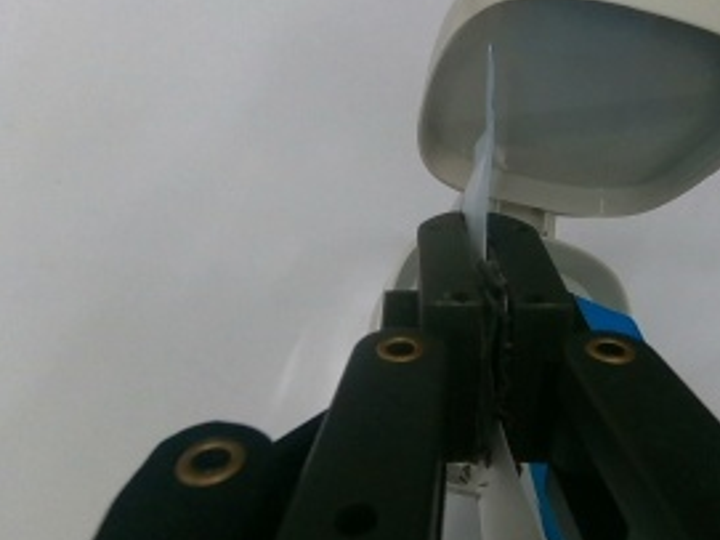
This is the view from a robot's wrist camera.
I'm trying to figure out if pixel (1, 397) or pixel (19, 113) is closer to the camera. Which?
Answer: pixel (1, 397)
Depth of pixel (646, 248) from the viewer?
Answer: 285 millimetres
i need the depth for pixel (383, 243)
Answer: 276 millimetres
What's the camera depth reading for pixel (147, 46)?
Answer: 302 millimetres
Let me know the depth of pixel (654, 251).
Answer: 284 millimetres
Please report the distance between the lens and pixel (285, 392).
Answer: 252 millimetres
What's the 3D distance pixel (646, 248) to pixel (383, 243)?
Answer: 138 millimetres
